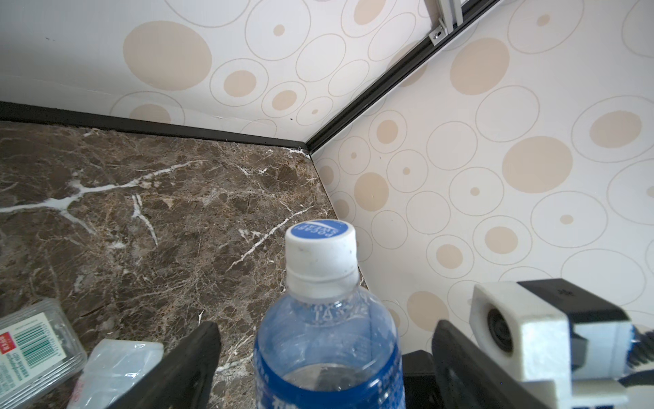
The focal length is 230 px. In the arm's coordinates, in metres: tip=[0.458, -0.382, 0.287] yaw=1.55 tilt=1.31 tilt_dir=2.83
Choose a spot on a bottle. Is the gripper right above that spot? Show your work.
Bottle: pixel (328, 355)
Going straight down, the gripper lands at: (324, 333)
Offset right in the picture ≈ -0.008 m
Offset up in the picture ≈ -0.009 m
Picture right, in the arm's axes = (cos(yaw), sin(yaw)) = (cos(1.55), sin(1.55)) = (0.021, 1.000)
Picture up, in the arm's axes = (-sin(yaw), cos(yaw)) = (-1.000, 0.021)
Move = offset right * picture right + offset up * picture up = -0.008 * (0.021, 1.000) + (-0.009) * (-1.000, 0.021) = (0.009, -0.008) m
New position = tip + move = (0.458, -0.382) + (0.009, -0.008) = (0.467, -0.390) m
Distance to move = sqrt(0.009^2 + (-0.008)^2) = 0.012 m
Lined up (within 0.02 m)? 0.012 < 0.02, so yes
